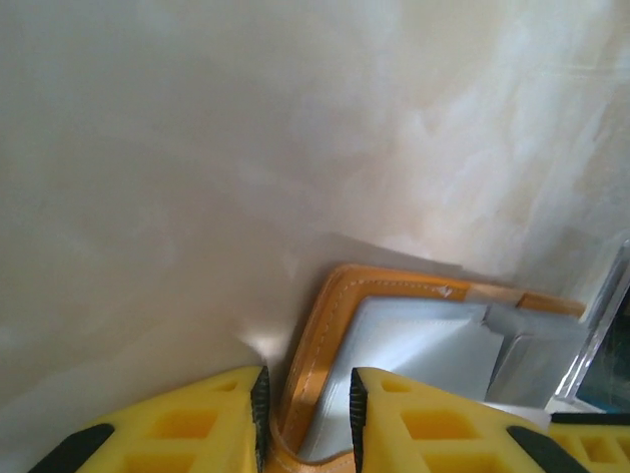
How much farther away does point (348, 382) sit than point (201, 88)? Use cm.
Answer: 3.9 centimetres
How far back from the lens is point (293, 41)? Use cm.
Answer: 6.7 centimetres
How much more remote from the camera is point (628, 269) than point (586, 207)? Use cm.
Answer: 4.9 centimetres
